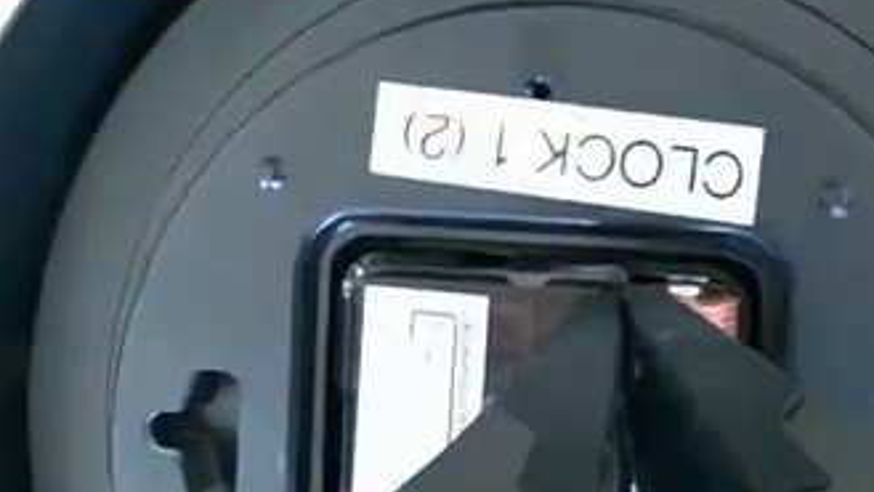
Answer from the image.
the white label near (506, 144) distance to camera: 12.0 centimetres.
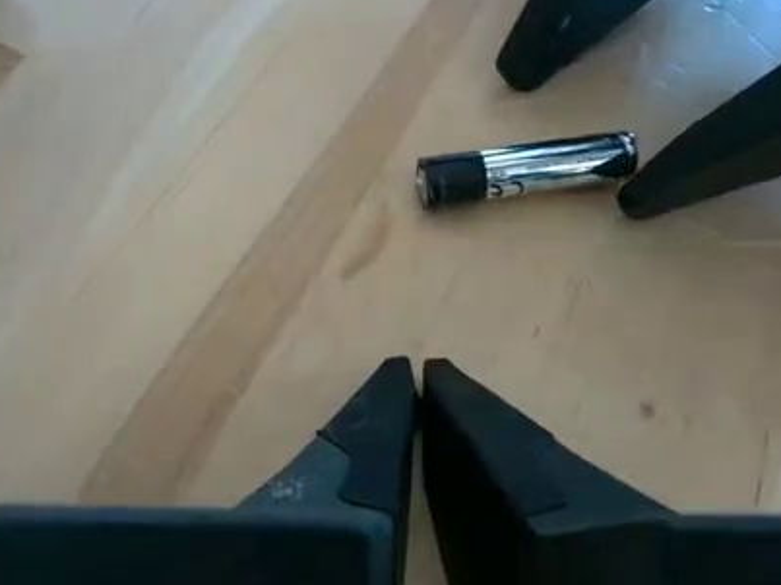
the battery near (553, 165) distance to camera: 12.1 centimetres.
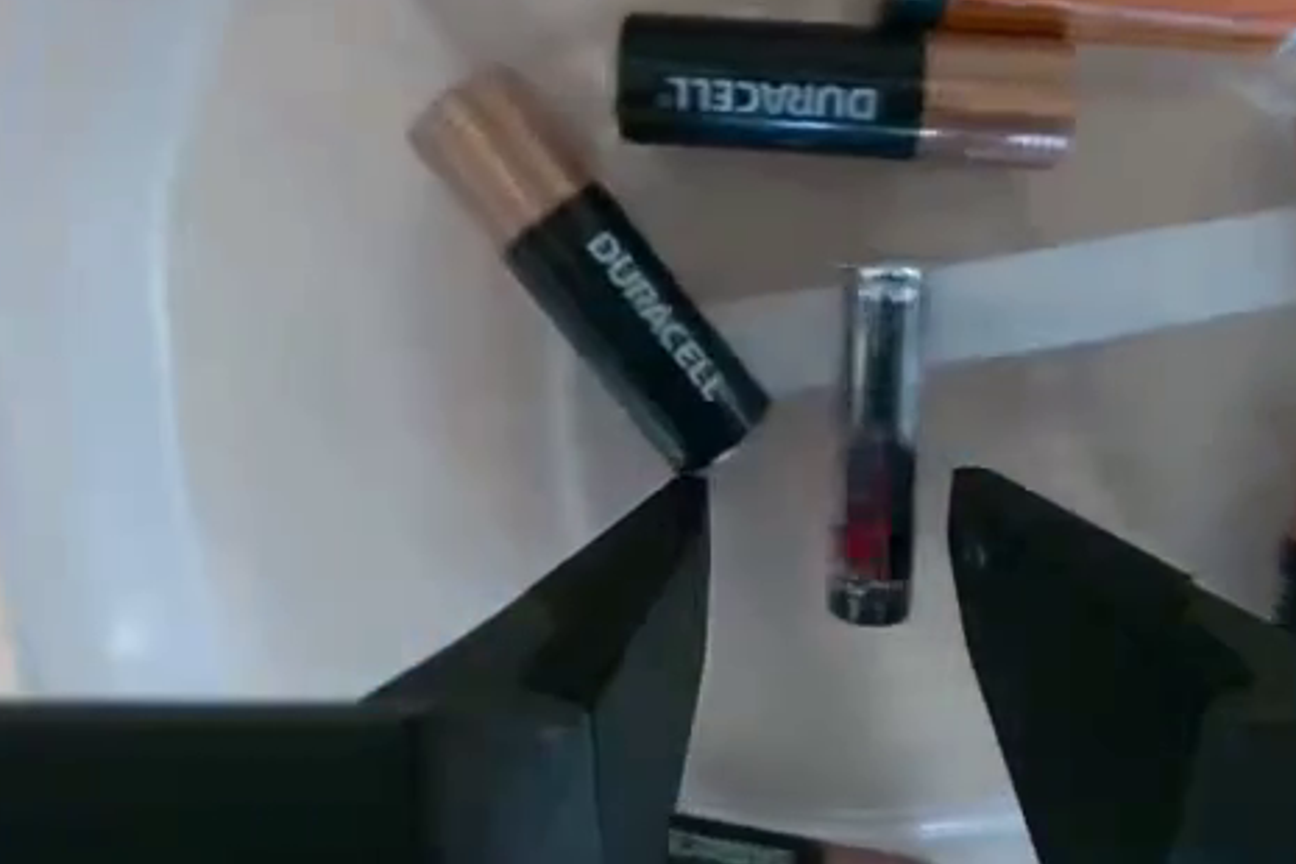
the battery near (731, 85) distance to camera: 10.0 centimetres.
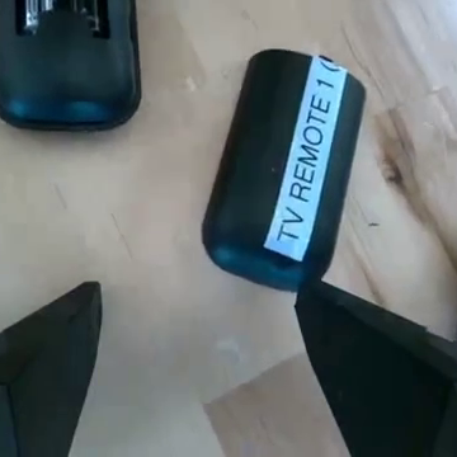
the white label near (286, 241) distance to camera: 11.4 centimetres.
